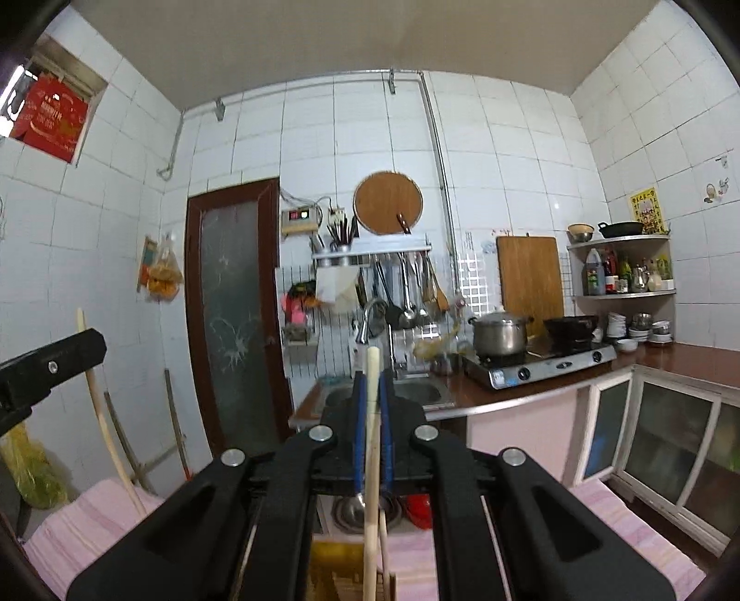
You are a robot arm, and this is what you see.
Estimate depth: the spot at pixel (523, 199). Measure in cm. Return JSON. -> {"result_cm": 148.4}
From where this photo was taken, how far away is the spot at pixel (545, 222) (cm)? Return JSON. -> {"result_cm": 148.3}
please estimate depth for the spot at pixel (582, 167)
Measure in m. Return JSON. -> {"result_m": 1.486}
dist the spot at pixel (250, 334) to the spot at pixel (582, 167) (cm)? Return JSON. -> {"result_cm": 252.5}
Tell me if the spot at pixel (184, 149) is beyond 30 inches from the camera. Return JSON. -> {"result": true}
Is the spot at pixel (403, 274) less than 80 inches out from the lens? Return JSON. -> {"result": true}
